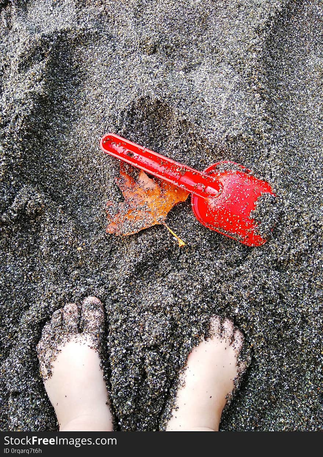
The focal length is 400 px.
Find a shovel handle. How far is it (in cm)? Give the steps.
Pixel: (161, 166)
Endpoints: (101, 139), (220, 193)
Size in pixels = √((220 - 101)² + (193 - 139)²) = 131 px
Actual size ≈ 12.9 cm
Distance = focal length × actual size / size in pixels = 400 × 12.9 / 131 = 39.4 cm
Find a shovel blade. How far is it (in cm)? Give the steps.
Pixel: (232, 203)
Endpoints: (226, 161), (240, 242)
Size in pixels = √((240 - 226)² + (242 - 161)²) = 82 px
Actual size ≈ 7.9 cm
Distance = focal length × actual size / size in pixels = 400 × 7.9 / 82 = 38.5 cm
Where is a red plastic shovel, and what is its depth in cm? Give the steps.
Pixel: (206, 188)
Endpoints: (104, 136), (265, 240)
Size in pixels = √((265 - 104)² + (240 - 136)²) = 192 px
Actual size ≈ 18.8 cm
Distance = focal length × actual size / size in pixels = 400 × 18.8 / 192 = 39.2 cm
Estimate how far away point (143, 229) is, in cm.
39.6
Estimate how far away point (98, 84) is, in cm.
43.1
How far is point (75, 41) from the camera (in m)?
0.44
